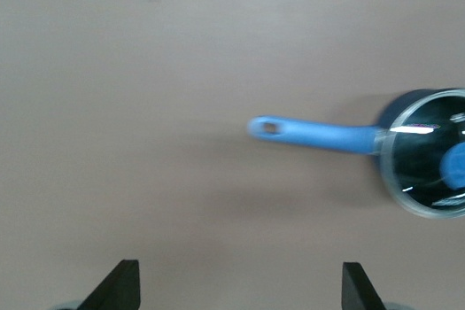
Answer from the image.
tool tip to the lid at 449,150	35 centimeters
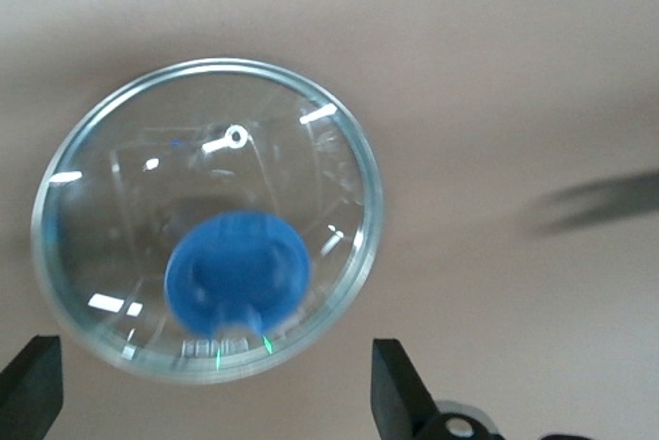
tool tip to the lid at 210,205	11 centimeters
